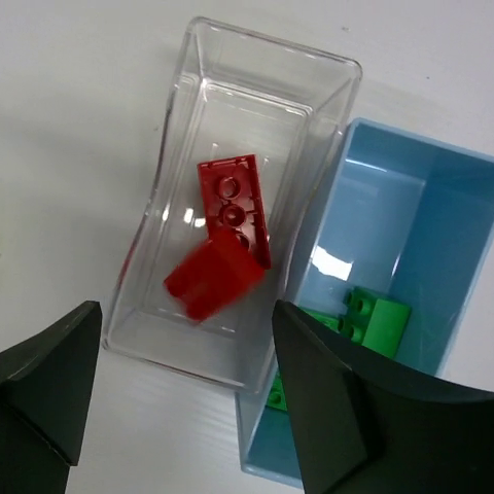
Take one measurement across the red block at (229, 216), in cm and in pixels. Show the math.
Physical size ≈ 3.2 cm
Edges: (206, 220), (263, 211)
Apparent size = √((263 − 206)² + (220 − 211)²) = 58 px
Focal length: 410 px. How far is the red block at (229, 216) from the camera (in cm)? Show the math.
Depth = focal length × physical size ÷ apparent size = 410 × 3.2 ÷ 58 = 22.6 cm
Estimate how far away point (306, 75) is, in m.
0.21
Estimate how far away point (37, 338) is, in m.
0.11
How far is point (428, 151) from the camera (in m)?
0.18
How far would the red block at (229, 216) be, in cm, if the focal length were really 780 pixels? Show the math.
Depth = focal length × physical size ÷ apparent size = 780 × 3.2 ÷ 58 = 43.0 cm
